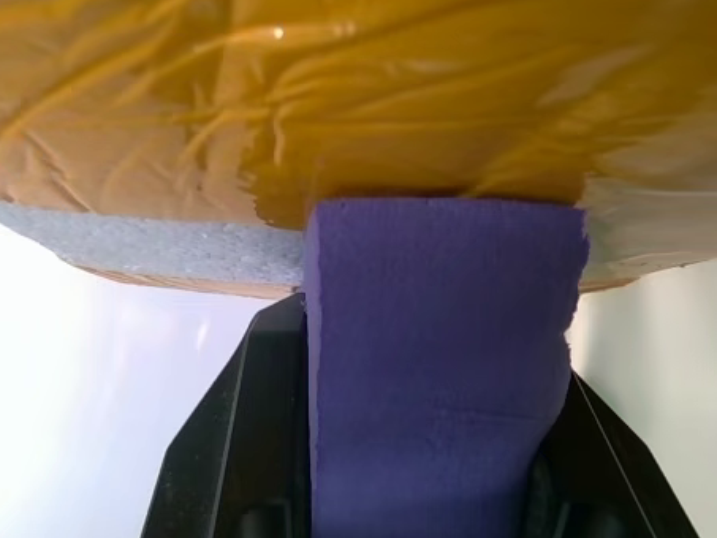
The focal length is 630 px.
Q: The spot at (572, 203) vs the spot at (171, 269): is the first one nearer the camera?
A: yes
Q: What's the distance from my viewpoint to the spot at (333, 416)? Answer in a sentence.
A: Along the camera's viewing axis, the spot at (333, 416) is 6.1 cm out.
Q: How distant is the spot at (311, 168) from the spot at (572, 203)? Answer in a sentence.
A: Between the spot at (572, 203) and the spot at (311, 168), the distance is 2.6 cm.
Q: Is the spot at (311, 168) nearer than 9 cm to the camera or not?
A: yes
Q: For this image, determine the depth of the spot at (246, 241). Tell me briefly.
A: The scene depth at the spot at (246, 241) is 7.7 cm.
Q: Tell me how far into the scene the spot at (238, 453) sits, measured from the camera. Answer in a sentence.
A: The spot at (238, 453) has a depth from the camera of 6.4 cm.
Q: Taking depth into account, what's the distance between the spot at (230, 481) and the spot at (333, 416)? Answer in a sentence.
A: Measured point to point, the spot at (230, 481) and the spot at (333, 416) are 1.2 cm apart.
